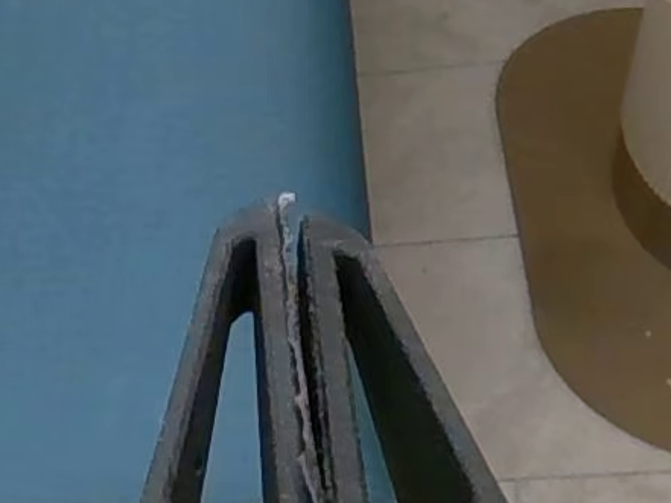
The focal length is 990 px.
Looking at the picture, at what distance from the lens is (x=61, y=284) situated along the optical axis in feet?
2.181

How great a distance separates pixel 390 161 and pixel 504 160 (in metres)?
0.144

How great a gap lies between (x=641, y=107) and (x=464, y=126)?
28.1cm

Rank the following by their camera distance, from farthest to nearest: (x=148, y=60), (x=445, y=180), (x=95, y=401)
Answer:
1. (x=445, y=180)
2. (x=148, y=60)
3. (x=95, y=401)

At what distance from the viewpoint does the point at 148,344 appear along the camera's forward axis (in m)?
0.631

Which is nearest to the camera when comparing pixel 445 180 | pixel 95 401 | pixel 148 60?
pixel 95 401

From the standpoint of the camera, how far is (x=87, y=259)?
0.678 metres

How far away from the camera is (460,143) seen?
1.343m

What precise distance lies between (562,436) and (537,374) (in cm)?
7.7

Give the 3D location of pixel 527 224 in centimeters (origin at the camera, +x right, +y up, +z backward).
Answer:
(22.6, 3.2, -124.9)

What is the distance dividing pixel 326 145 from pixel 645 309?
561mm

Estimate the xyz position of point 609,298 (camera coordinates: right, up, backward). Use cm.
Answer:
(30.3, -5.5, -117.4)

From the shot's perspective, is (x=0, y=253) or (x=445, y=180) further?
(x=445, y=180)

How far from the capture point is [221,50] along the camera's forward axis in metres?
0.812

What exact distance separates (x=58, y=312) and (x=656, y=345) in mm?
719

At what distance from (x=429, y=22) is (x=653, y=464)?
746mm

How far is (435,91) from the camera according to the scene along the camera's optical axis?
1411mm

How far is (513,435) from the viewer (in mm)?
1066

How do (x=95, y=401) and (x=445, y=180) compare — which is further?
(x=445, y=180)

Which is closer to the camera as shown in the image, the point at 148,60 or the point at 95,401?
the point at 95,401

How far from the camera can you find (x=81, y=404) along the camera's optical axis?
60.2 centimetres

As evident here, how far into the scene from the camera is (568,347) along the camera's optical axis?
1.134m

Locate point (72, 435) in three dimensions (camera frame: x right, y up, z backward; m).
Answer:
(-0.162, -0.113, -0.588)
